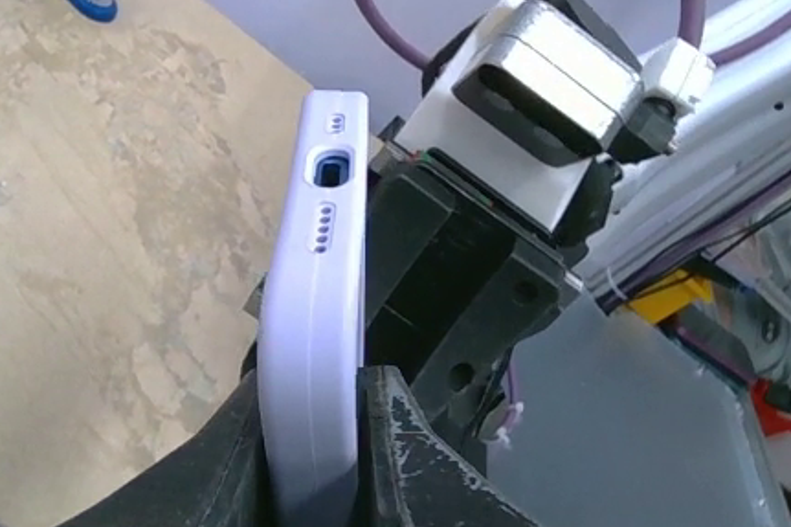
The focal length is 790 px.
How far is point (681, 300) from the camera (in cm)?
91.0
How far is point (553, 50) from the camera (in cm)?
20.7
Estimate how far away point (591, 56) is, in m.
0.21
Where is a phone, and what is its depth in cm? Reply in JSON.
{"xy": [311, 298], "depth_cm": 9.8}
